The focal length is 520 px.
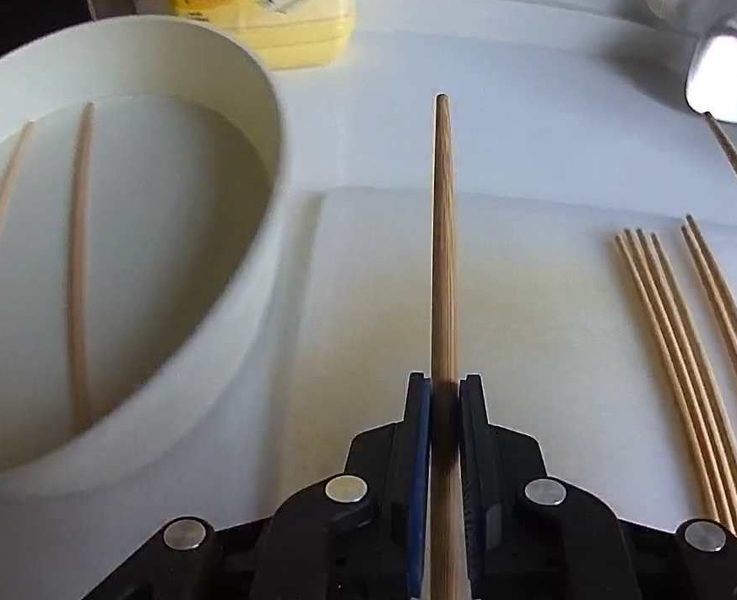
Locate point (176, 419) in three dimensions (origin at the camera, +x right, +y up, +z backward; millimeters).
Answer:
(-76, -47, -190)

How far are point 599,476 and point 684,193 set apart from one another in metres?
0.218

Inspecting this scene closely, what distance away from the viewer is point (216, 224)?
0.260 meters

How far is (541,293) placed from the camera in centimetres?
25.3

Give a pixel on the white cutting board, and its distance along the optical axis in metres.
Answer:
(528,303), 0.250 metres

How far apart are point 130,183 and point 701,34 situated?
0.485 meters

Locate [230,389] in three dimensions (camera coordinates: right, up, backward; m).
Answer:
(-0.065, -0.042, -0.236)

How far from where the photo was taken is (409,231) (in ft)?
0.898

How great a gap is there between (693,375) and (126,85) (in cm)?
38.9

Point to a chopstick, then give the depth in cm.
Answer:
(441,235), 15.2 cm

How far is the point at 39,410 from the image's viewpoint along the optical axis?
20.5cm

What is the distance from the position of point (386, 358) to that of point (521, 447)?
0.146 m

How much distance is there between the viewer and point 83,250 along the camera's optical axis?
0.815 ft

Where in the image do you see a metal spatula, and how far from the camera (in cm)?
(732, 74), 31.8 cm

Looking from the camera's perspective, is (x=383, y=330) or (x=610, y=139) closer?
(x=383, y=330)

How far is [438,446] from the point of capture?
115 mm

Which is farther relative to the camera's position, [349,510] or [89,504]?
[89,504]

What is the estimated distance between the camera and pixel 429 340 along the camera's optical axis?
24.0 centimetres

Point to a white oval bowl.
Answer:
(268,166)

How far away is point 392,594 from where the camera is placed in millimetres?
68

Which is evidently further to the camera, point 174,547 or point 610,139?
point 610,139
